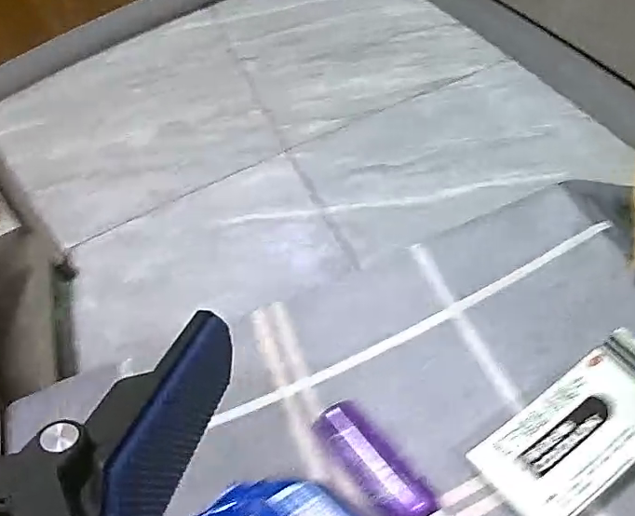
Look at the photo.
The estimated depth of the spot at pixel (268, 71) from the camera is 1.130 m.
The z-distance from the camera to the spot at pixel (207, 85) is 1.152 m.
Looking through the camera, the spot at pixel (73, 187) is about 1.032 m away.
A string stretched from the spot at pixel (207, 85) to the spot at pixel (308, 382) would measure 0.909 m.
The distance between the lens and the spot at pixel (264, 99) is 1.068 m.
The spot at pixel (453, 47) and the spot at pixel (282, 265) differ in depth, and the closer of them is the spot at pixel (282, 265).
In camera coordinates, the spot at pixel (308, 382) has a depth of 0.389 m.
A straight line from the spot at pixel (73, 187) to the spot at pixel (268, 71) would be 0.461 m long.
